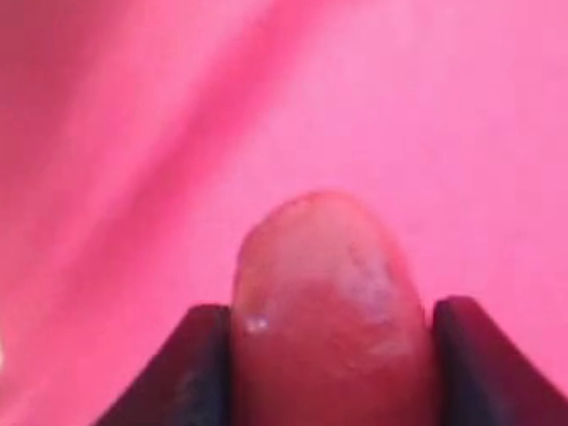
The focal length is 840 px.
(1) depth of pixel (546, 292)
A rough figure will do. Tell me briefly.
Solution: In camera coordinates, pixel (546, 292) has a depth of 17 cm.
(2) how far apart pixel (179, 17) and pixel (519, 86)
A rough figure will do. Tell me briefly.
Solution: Straight-line distance, pixel (179, 17) to pixel (519, 86): 7 cm.
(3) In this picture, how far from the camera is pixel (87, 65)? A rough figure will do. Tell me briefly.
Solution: Pixel (87, 65) sits 17 cm from the camera.
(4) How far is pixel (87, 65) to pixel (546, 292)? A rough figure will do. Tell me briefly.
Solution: The real-world distance between pixel (87, 65) and pixel (546, 292) is approximately 10 cm.
